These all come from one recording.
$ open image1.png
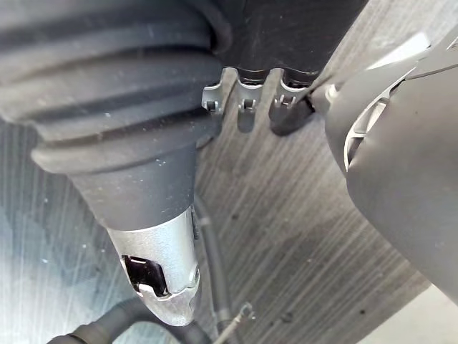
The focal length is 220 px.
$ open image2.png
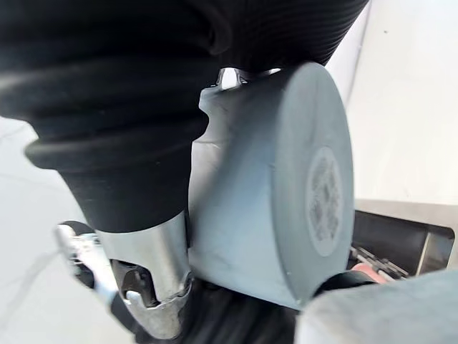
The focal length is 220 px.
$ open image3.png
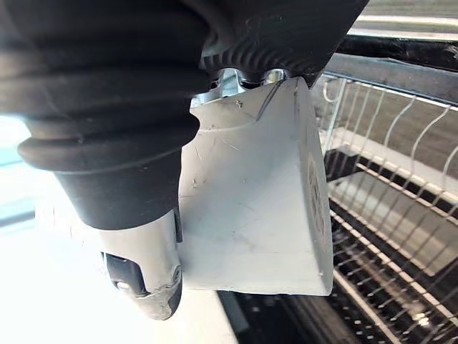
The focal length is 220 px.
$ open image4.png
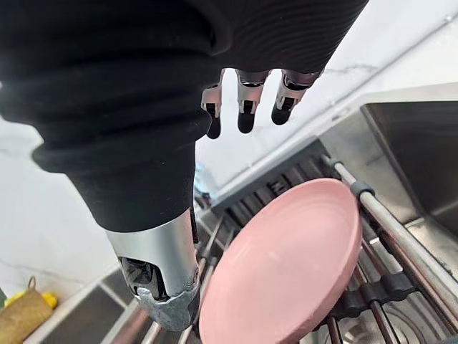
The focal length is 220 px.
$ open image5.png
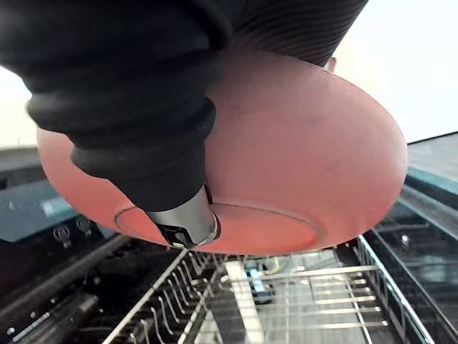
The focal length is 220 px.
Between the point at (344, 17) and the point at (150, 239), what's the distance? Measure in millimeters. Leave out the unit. 169
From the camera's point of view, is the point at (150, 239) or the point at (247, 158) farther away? point at (150, 239)
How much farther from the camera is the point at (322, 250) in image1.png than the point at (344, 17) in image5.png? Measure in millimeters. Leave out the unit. 586
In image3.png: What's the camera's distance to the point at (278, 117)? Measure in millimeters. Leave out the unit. 79
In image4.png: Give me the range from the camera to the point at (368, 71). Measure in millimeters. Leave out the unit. 436
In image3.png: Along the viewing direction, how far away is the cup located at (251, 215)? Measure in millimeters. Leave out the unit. 77
